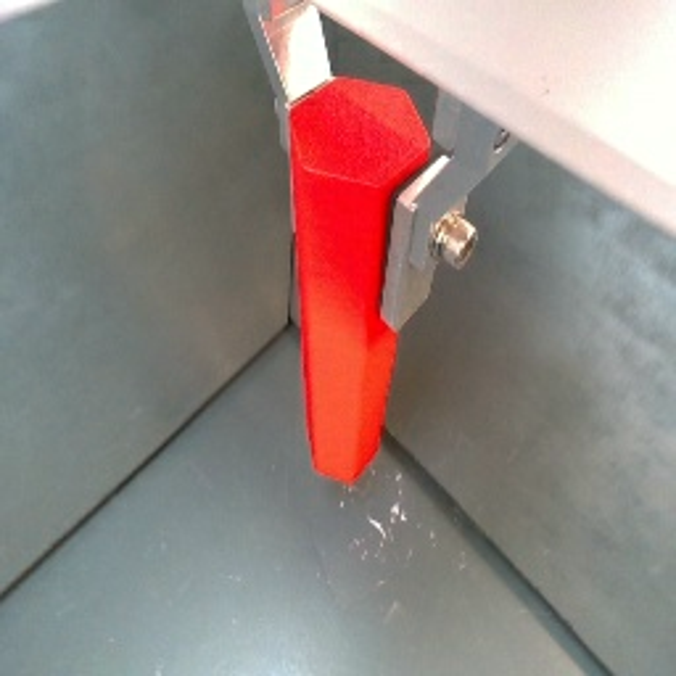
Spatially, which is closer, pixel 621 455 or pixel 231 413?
pixel 621 455

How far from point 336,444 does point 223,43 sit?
0.758ft

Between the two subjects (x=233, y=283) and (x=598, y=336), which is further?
(x=233, y=283)

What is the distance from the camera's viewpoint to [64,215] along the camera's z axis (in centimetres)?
24.8

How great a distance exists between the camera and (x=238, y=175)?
303mm

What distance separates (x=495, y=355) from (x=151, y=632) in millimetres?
235

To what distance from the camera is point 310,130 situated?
0.12 meters

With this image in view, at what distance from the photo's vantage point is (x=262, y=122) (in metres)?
0.31

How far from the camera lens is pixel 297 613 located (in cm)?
24.0

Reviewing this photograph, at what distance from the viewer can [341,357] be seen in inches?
6.54

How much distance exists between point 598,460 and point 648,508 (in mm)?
27

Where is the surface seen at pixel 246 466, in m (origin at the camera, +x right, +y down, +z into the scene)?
(-0.057, 0.064, 0.283)

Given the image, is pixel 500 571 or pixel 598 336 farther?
pixel 500 571

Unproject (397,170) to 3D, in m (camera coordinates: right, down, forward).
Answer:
(0.019, -0.035, 0.114)

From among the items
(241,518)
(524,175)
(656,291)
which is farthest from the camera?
(241,518)

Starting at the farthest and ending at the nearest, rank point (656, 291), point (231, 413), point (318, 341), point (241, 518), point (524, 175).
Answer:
point (231, 413) → point (241, 518) → point (524, 175) → point (656, 291) → point (318, 341)

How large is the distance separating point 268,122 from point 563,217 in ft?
0.69

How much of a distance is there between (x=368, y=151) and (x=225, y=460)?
8.39 inches

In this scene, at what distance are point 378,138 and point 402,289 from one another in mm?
34

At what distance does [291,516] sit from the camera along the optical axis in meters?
0.27

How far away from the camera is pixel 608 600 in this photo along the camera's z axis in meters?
0.22

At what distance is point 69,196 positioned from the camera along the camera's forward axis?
24.9cm

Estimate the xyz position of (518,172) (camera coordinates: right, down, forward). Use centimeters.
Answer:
(11.3, -7.5, 24.5)
